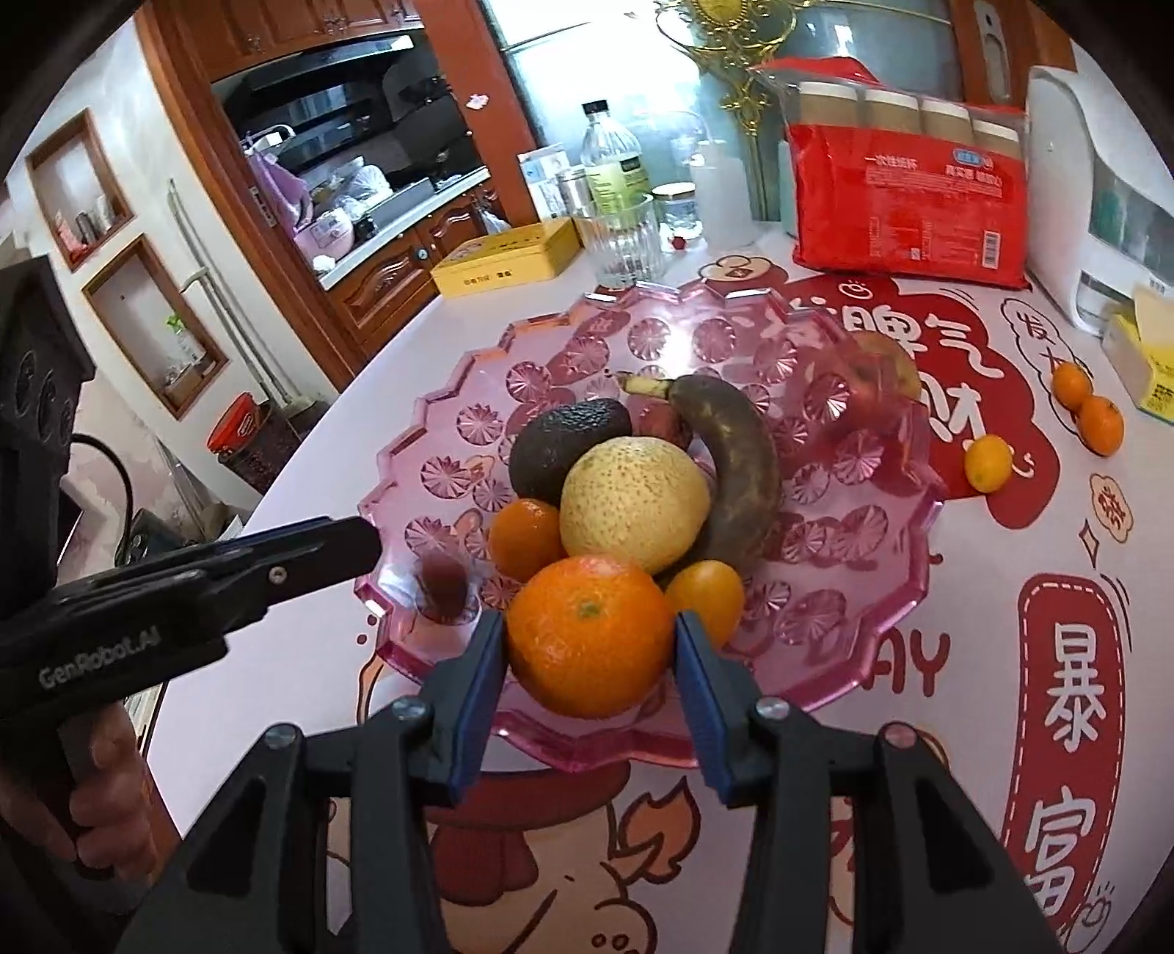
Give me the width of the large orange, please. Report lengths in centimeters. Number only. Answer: 4.2
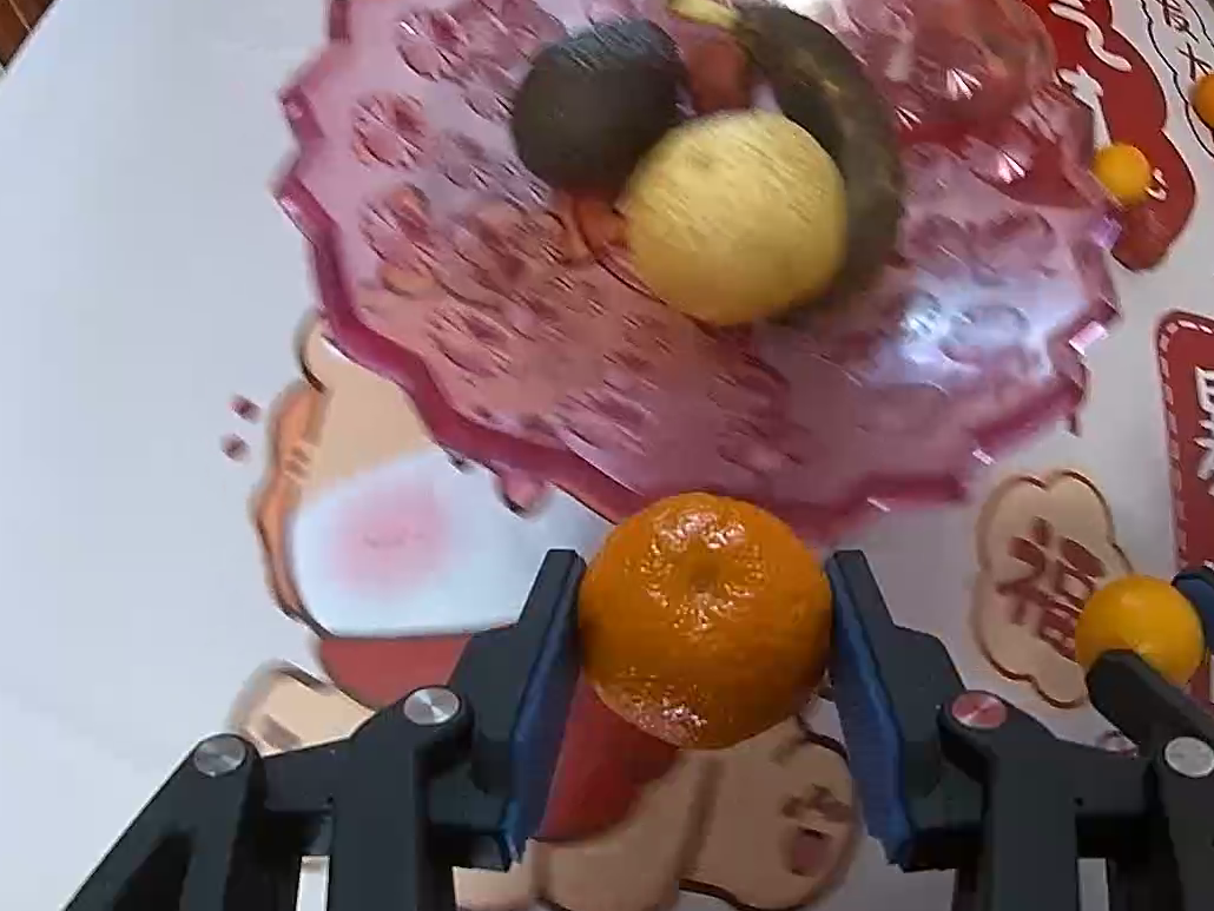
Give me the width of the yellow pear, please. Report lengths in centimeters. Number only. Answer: 6.5
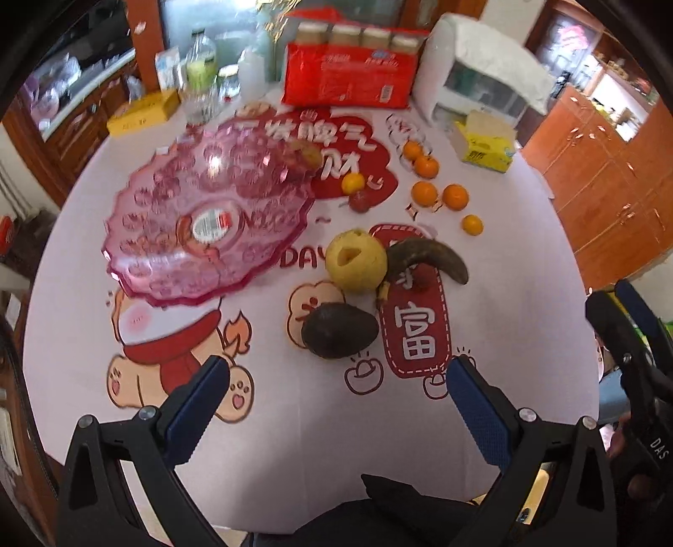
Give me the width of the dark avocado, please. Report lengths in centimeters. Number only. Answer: 5.7
